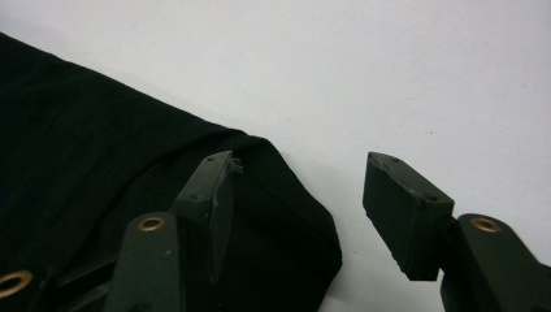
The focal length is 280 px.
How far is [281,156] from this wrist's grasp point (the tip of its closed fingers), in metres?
0.046

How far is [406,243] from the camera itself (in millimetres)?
75

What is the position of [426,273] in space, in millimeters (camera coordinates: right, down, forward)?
(40, 31, 74)

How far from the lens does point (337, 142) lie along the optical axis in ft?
0.550

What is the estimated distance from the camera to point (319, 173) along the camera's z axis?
0.157 meters

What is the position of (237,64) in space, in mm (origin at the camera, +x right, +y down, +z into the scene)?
(-27, -66, 204)

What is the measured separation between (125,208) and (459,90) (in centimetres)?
21.2

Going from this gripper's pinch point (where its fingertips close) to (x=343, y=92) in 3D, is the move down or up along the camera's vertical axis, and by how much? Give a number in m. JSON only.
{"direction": "up", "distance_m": 0.048}

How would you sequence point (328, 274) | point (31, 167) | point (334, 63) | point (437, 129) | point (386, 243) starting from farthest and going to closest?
point (334, 63) > point (437, 129) > point (31, 167) > point (328, 274) > point (386, 243)

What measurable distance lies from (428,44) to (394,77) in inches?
1.91

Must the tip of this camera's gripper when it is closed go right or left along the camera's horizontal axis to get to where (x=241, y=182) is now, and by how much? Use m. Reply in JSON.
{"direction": "left", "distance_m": 0.026}

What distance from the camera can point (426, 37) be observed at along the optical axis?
0.718 feet

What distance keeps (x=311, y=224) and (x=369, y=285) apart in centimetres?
4.0

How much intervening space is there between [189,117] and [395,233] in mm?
128

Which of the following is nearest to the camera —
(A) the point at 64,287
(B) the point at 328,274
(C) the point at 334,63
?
(A) the point at 64,287

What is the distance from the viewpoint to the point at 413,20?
230mm

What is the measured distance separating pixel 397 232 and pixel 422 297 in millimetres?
68

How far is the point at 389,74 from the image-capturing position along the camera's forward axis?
0.646 ft

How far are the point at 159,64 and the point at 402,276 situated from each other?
0.664 feet

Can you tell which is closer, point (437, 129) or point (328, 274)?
point (328, 274)

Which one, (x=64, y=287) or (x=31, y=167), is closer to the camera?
(x=64, y=287)

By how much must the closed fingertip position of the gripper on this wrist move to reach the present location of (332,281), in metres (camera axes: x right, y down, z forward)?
(0.017, 0.050, 0.015)

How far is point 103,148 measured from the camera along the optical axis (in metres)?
0.151

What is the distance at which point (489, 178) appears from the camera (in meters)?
0.155

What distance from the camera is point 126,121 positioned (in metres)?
0.162

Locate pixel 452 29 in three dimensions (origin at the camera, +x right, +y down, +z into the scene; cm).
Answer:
(14.2, -10.1, 22.4)

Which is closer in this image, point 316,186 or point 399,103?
point 316,186
